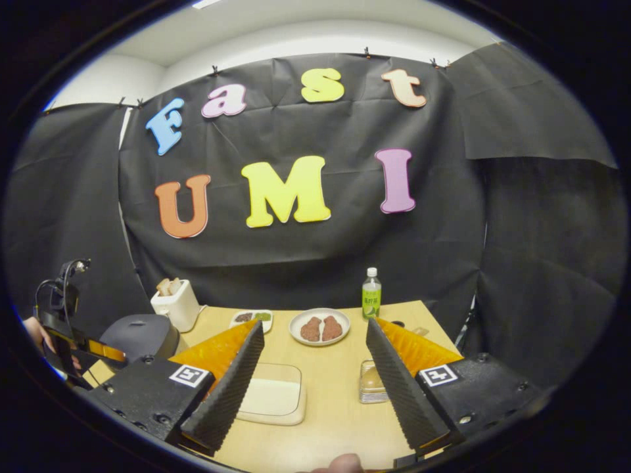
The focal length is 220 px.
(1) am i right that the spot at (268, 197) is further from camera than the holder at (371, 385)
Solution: yes
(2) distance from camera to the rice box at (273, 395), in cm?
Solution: 34.8 cm
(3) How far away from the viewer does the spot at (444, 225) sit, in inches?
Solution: 32.8 in
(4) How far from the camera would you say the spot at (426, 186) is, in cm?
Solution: 82.3 cm
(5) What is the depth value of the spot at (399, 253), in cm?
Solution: 87.2 cm
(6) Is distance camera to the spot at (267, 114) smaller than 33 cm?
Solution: no
